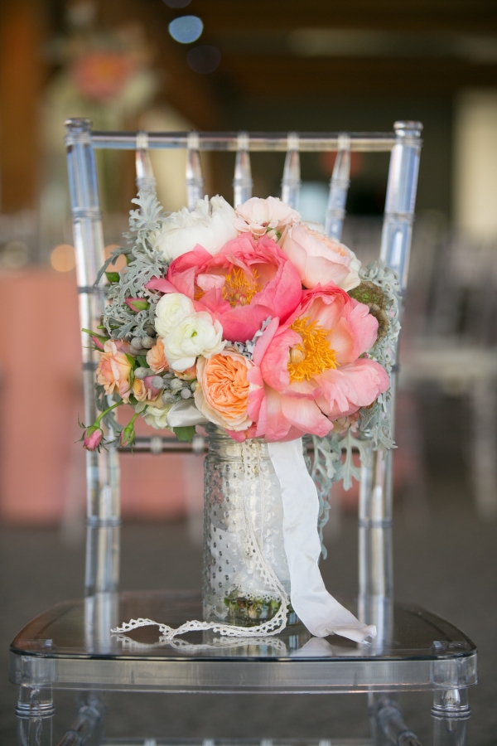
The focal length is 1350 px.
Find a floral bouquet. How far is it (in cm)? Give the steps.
Position in the image: (252, 348)
Edges: (146, 192), (371, 633)
Apparent span = sqrt((371 - 146)^2 + (633 - 192)^2) = 495 px
Real span ≈ 45.2 cm
Depth = focal length * real span / apparent span = 1350 * 45.2 / 495 = 123.3 cm
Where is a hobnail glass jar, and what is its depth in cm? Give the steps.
Position in the image: (232, 532)
Edges: (237, 443), (245, 625)
Apparent span = sqrt((245 - 237)^2 + (625 - 443)^2) = 182 px
Real span ≈ 17.3 cm
Depth = focal length * real span / apparent span = 1350 * 17.3 / 182 = 128.3 cm
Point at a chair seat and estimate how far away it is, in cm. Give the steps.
Position in the image: (229, 661)
Edges: (13, 644), (474, 661)
Apparent span = sqrt((474 - 13)^2 + (661 - 644)^2) = 461 px
Real span ≈ 41.1 cm
Depth = focal length * real span / apparent span = 1350 * 41.1 / 461 = 120.4 cm
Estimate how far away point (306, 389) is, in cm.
121.0
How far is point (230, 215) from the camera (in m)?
1.278
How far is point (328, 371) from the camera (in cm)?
121.8
